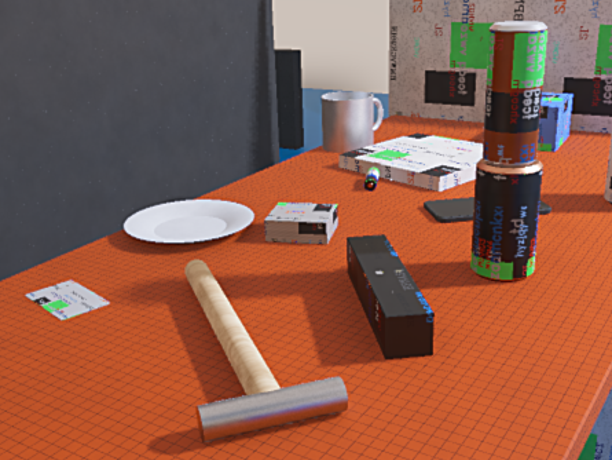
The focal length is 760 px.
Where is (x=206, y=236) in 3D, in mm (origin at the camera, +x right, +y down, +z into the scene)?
(-123, 8, 944)

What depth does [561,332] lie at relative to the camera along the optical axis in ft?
2.249

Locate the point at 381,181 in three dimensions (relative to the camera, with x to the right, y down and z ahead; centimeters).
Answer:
(11.5, -7.4, 116.0)

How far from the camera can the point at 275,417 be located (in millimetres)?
547

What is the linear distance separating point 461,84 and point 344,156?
422mm

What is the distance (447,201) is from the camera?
3.371ft

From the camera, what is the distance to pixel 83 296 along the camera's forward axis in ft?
2.598

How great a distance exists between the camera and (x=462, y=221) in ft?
3.191

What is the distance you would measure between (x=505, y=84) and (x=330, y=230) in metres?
0.292

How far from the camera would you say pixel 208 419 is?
53.4 cm

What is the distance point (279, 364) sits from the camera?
64.8cm

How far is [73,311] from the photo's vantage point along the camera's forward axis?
0.758 m

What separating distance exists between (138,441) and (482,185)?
42.5 cm

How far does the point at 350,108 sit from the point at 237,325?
71.3 centimetres

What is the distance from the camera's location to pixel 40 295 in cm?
79.9

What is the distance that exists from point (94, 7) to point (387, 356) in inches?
35.88

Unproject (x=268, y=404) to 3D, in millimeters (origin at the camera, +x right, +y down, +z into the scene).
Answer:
(-27, 126, 547)
